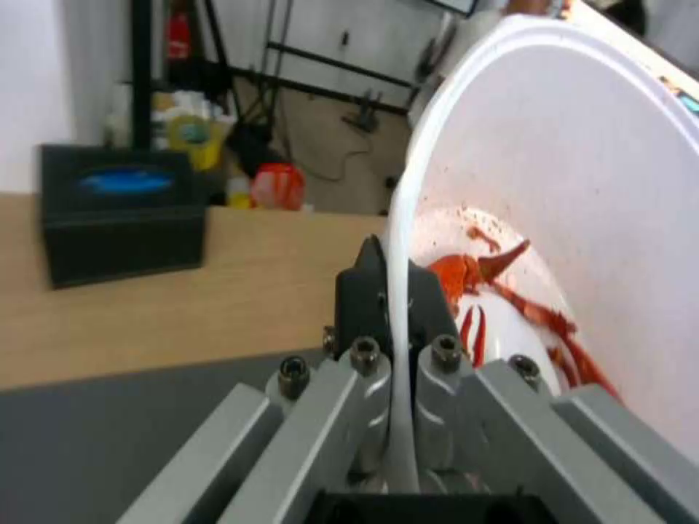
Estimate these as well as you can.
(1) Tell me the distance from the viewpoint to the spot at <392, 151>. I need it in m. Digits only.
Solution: 3.251
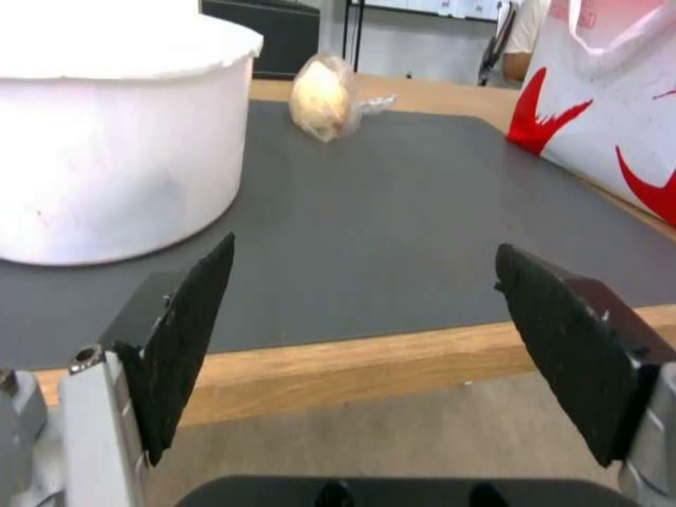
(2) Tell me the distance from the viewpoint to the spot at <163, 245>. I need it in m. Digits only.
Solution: 0.224
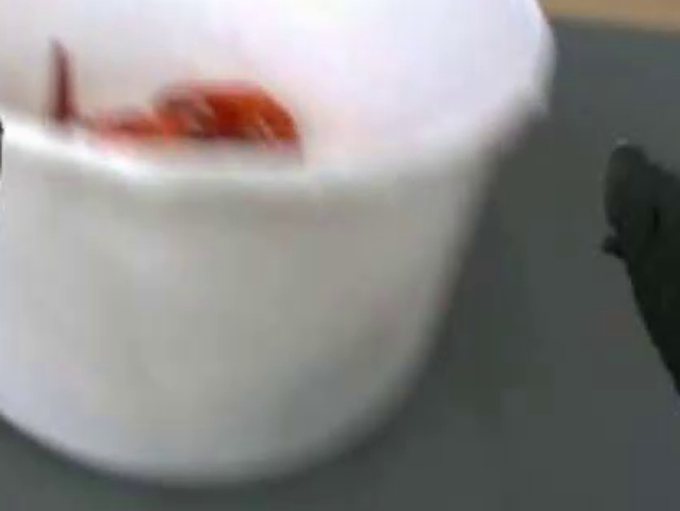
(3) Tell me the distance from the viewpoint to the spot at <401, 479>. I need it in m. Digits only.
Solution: 0.253
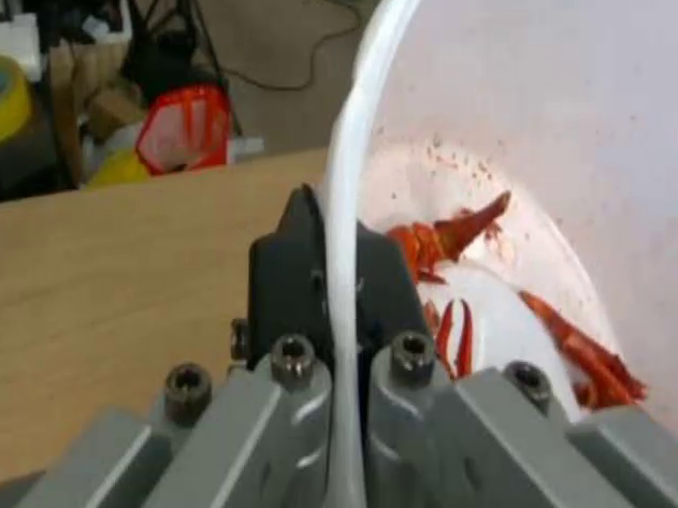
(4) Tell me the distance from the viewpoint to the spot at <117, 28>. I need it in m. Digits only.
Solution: 2.015
